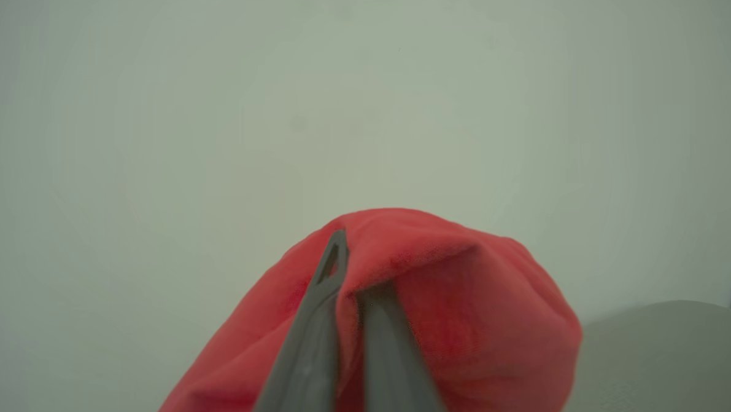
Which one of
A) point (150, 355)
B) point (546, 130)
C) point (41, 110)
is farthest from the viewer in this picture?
point (546, 130)

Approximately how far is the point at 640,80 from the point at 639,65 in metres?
0.026

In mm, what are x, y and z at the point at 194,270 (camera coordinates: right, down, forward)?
(-247, 93, 423)

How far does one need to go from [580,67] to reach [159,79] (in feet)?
2.082

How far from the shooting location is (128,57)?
0.364 meters

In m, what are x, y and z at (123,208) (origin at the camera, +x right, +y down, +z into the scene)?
(-0.322, 0.003, 0.390)

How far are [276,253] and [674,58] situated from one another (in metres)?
0.789

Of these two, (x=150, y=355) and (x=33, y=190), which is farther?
(x=150, y=355)

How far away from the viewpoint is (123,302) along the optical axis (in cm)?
40.3

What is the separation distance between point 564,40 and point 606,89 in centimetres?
12.5

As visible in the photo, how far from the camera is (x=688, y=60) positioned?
0.541 meters

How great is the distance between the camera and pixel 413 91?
1.482 feet

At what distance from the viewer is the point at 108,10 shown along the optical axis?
0.348 metres

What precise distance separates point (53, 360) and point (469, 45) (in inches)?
29.70

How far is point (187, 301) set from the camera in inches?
16.73

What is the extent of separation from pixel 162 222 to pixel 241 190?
114mm

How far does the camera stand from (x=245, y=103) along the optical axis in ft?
1.338

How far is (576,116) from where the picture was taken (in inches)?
20.71

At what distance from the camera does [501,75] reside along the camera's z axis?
478 mm

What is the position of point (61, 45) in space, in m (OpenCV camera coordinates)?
(-0.355, -0.189, 0.342)

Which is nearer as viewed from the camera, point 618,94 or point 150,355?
point 150,355

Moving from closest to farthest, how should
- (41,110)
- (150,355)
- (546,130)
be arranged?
1. (41,110)
2. (150,355)
3. (546,130)

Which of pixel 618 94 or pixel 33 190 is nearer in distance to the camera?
pixel 33 190
